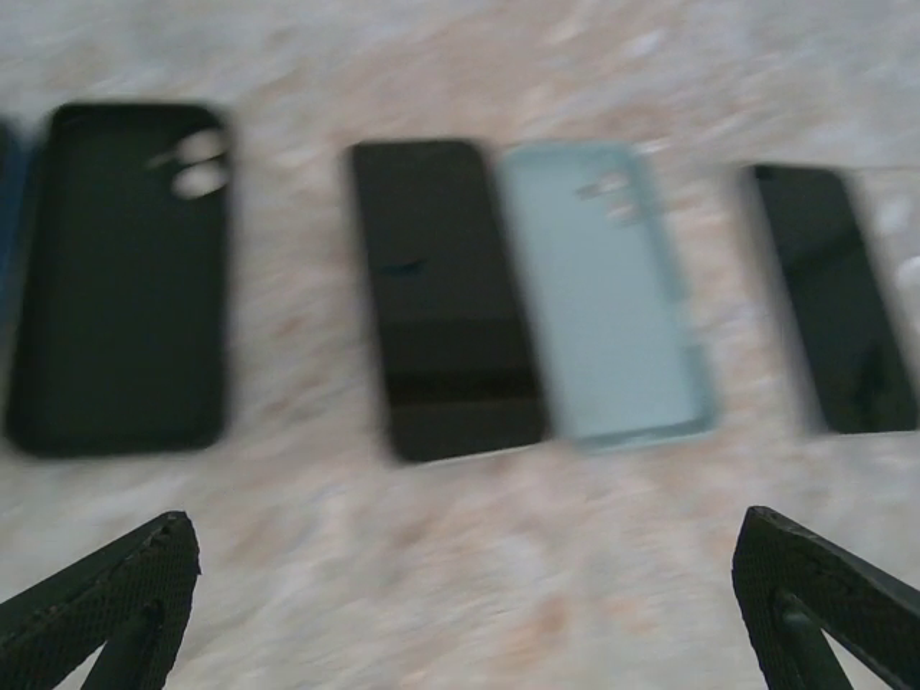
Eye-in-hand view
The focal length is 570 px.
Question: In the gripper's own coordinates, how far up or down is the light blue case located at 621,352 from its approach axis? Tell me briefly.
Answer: The gripper should go 0.044 m down.

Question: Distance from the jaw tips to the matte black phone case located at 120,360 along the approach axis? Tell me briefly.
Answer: I'd say 0.110 m.

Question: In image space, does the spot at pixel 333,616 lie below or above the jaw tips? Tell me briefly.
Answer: In the photo, the spot at pixel 333,616 is below the jaw tips.

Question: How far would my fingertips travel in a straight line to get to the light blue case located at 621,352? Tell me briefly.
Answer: It's 0.172 m.

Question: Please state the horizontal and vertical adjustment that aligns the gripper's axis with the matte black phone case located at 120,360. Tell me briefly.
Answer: It's 0.126 m left and 0.025 m down.

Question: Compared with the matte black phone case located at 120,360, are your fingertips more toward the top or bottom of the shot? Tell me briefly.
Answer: The fingertips are nearer the bottom of the shot than the matte black phone case located at 120,360.

